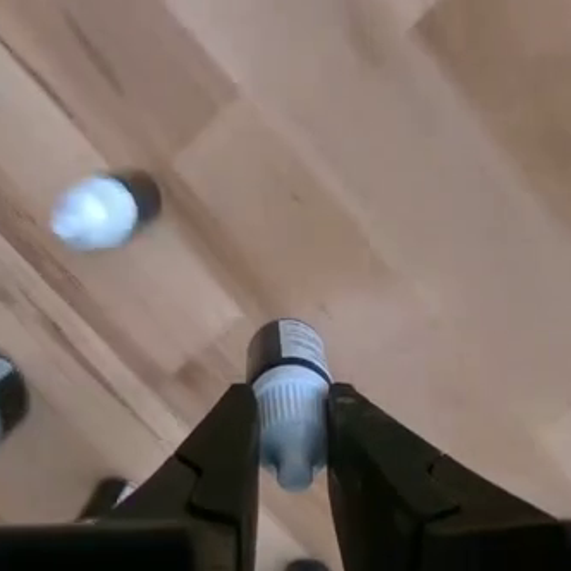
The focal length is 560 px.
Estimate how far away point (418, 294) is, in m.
0.168
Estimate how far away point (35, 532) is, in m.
0.035
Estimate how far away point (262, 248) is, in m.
0.171
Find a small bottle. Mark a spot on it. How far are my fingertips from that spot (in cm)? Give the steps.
Where the fingertips would meet: pixel (295, 406), depth ≈ 10.9 cm
Small bottle: pixel (107, 205), depth ≈ 13.6 cm
Ahead = object depth - fingertip depth = 13.6 - 10.9 = 2.7 cm
Right of the fingertips ≈ -4.3 cm
Down from the fingertips ≈ -4.4 cm
Distance = √(ahead² + right² + down²) = √(2.7² + (-4.3)² + (-4.4)²) = 6.7 cm
